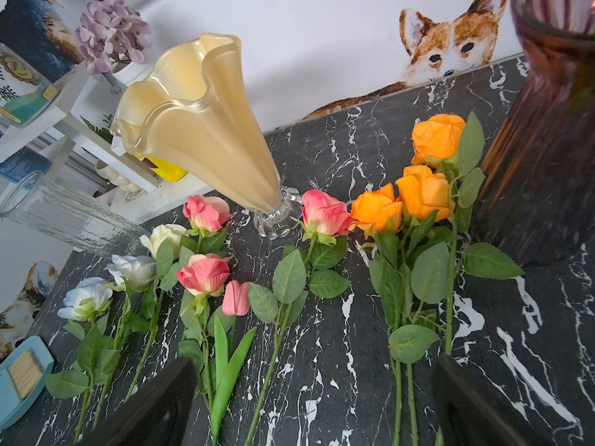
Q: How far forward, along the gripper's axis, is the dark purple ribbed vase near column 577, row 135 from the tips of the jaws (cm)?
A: 8.9 centimeters.
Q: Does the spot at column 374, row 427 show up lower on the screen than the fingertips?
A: Yes.
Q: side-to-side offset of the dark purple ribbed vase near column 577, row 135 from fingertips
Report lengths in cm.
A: Right 15.2 centimeters.
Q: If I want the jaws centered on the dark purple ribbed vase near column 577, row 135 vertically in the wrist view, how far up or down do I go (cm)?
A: Up 6.7 centimeters.
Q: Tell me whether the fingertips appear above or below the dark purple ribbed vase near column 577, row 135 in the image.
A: Below.
